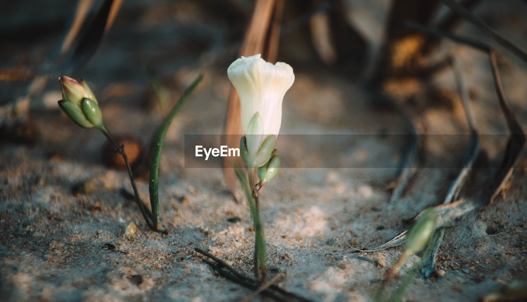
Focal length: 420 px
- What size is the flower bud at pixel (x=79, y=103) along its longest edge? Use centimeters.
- ~1.7 centimeters
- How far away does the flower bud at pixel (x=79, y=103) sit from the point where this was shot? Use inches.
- ~4.4 inches
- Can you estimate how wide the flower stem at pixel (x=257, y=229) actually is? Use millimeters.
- ~2 millimeters
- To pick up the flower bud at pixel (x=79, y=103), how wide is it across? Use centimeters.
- ~0.9 centimeters
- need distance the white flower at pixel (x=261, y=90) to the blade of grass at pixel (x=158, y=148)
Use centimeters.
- ~3.5 centimeters
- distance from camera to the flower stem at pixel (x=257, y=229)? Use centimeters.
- ~10.3 centimeters
